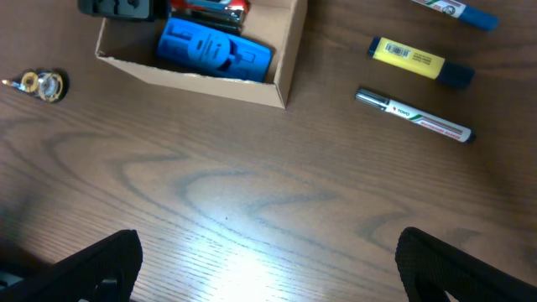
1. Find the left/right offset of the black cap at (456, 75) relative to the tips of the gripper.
right: 0.210 meters
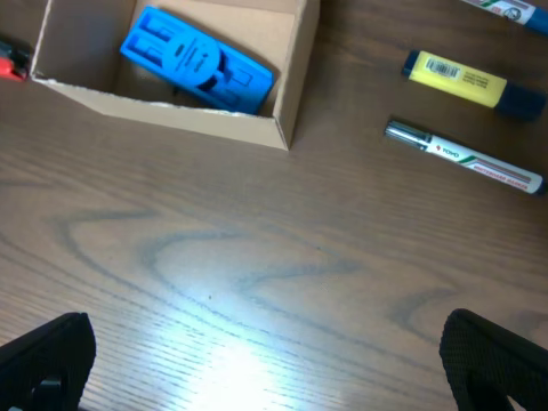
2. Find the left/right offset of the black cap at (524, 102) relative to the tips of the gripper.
right: 0.212 meters
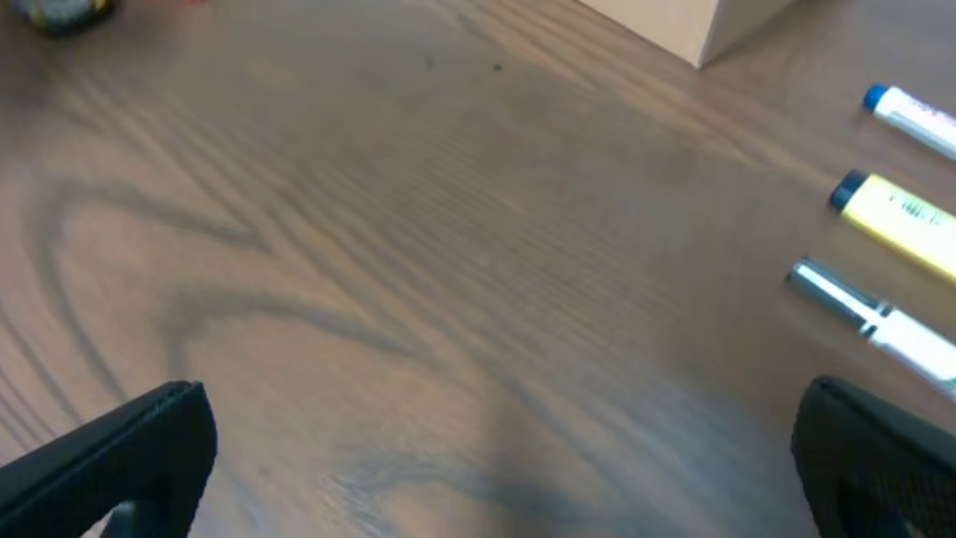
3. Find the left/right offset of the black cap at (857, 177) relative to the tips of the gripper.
right: 0.168 meters
